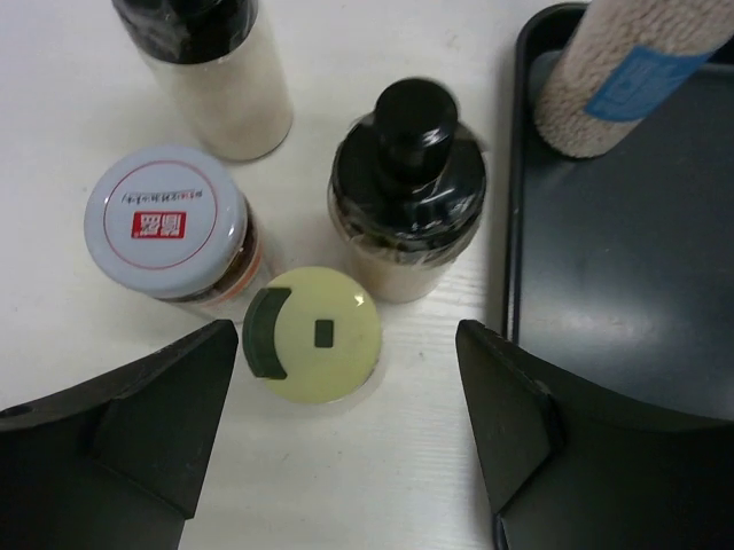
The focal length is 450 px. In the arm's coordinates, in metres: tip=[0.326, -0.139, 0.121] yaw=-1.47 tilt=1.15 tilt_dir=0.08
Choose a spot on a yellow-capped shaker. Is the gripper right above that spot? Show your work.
Yellow-capped shaker: at (312, 332)
Spot straight below the gripper: (344, 331)
Error right in the picture ≈ -0.010 m
Error up in the picture ≈ 0.000 m
Picture right, in the arm's axes = (cos(yaw), sin(yaw)) = (cos(-1.47), sin(-1.47)) = (0.101, -0.995)
Picture up, in the arm's axes = (-sin(yaw), cos(yaw)) = (0.995, 0.101)
Move = error right × picture right + error up × picture up = -0.010 × (0.101, -0.995) + 0.000 × (0.995, 0.101) = (-0.001, 0.010) m
New position = tip + move = (0.326, -0.139) + (-0.001, 0.010) = (0.325, -0.129) m
Distance to move = √((-0.001)² + 0.010²) = 0.010 m
Lined up (within 0.02 m)? 0.010 < 0.02, so yes
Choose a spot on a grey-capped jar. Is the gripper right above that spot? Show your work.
Grey-capped jar: at (168, 209)
Spot straight below the gripper: (344, 331)
Error right in the picture ≈ -0.068 m
Error up in the picture ≈ 0.050 m
Picture right, in the arm's axes = (cos(yaw), sin(yaw)) = (cos(-1.47), sin(-1.47)) = (0.101, -0.995)
Picture up, in the arm's axes = (-sin(yaw), cos(yaw)) = (0.995, 0.101)
Move = error right × picture right + error up × picture up = -0.068 × (0.101, -0.995) + 0.050 × (0.995, 0.101) = (0.043, 0.073) m
New position = tip + move = (0.326, -0.139) + (0.043, 0.073) = (0.369, -0.066) m
Distance to move = √(0.043² + 0.073²) = 0.085 m
Lined up (within 0.02 m)? 0.085 ≥ 0.02, so no
